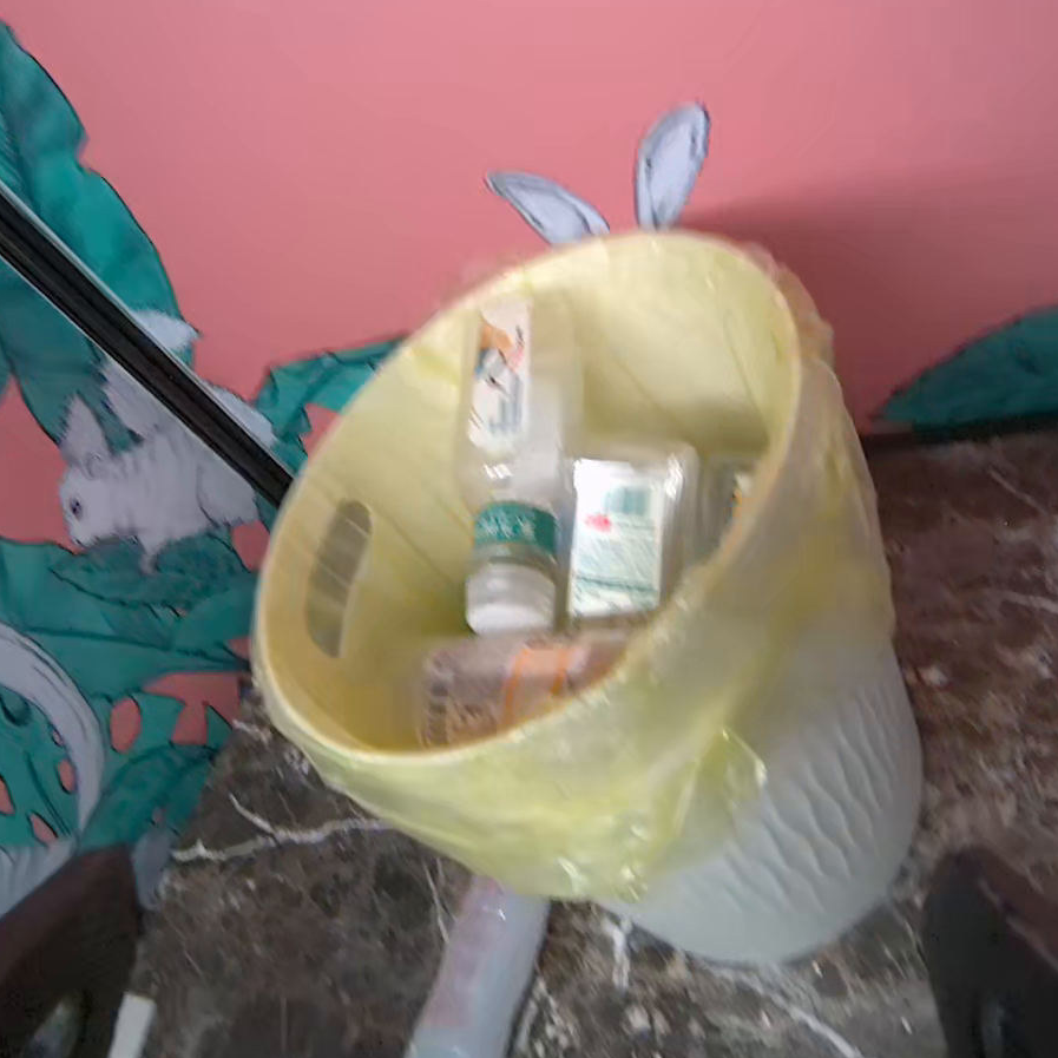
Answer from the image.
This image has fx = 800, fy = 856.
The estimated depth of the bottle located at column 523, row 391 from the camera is 380 mm.
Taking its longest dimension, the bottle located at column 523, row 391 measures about 164 mm.
